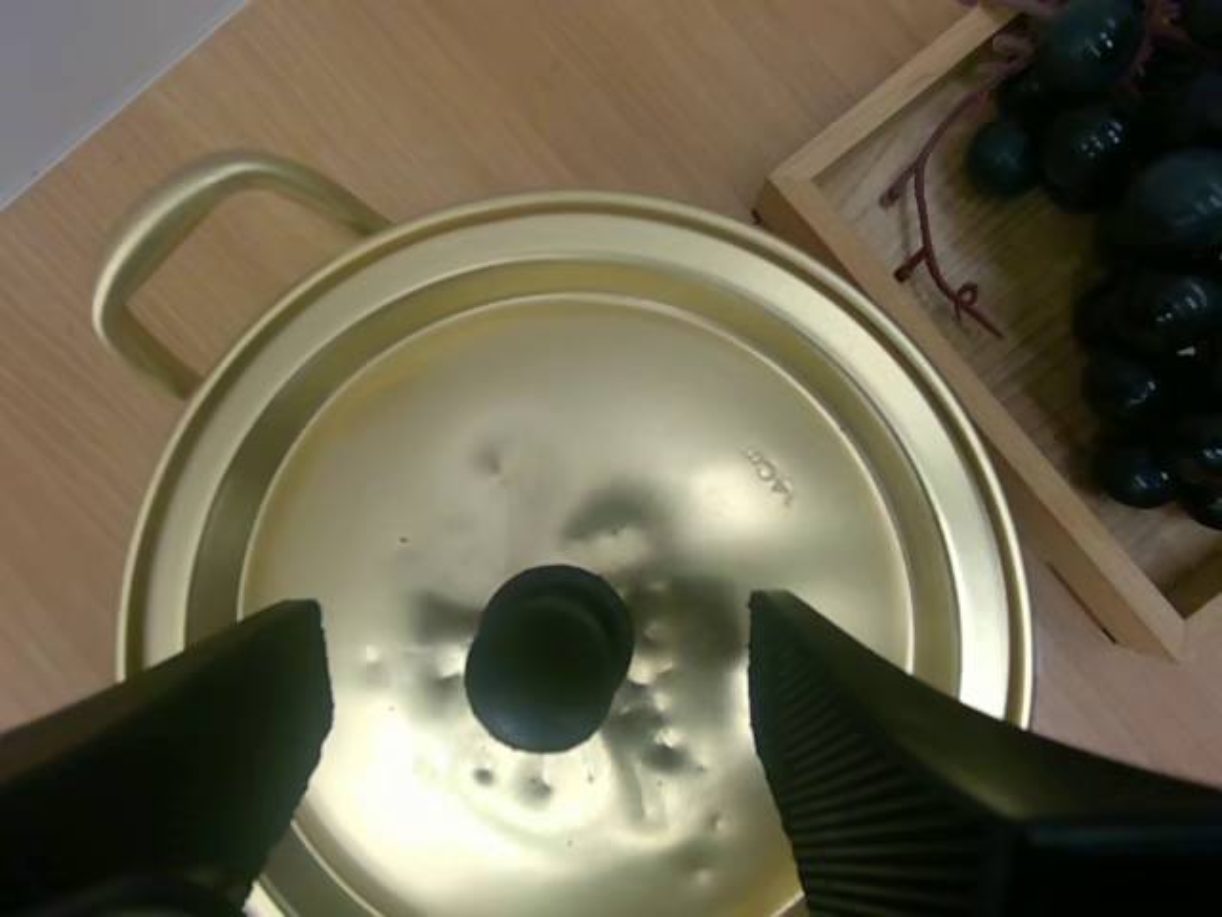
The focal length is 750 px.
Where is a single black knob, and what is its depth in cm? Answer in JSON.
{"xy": [548, 656], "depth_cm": 11.3}
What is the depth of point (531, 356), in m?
0.147
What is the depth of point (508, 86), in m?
0.222
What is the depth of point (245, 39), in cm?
22.5
